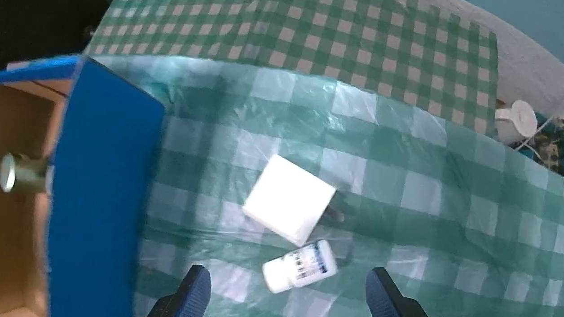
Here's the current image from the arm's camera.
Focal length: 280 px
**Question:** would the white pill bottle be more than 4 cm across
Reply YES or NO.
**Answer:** NO

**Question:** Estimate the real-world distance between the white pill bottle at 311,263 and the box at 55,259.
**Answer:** Roughly 16.9 cm

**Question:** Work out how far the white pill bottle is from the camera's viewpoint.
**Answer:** Roughly 18.4 cm

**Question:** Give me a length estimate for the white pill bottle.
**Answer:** Roughly 5.1 cm

